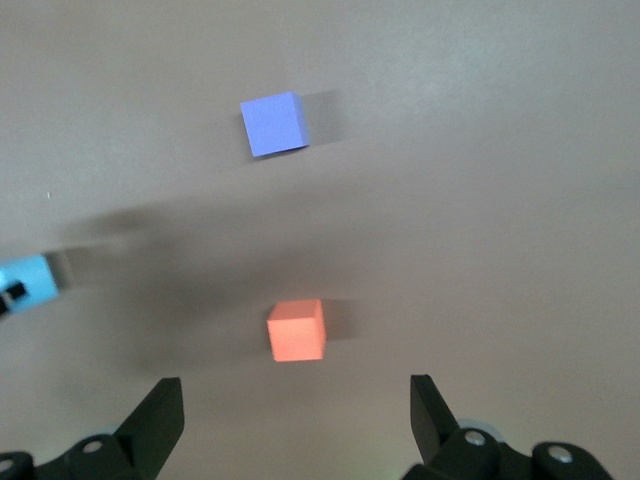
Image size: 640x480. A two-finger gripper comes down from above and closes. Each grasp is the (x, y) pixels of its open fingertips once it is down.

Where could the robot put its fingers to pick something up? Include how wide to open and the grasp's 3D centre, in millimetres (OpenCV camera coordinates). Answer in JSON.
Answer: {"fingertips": [[270, 93], [288, 154]], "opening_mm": 72, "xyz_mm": [-50, -138, 454]}

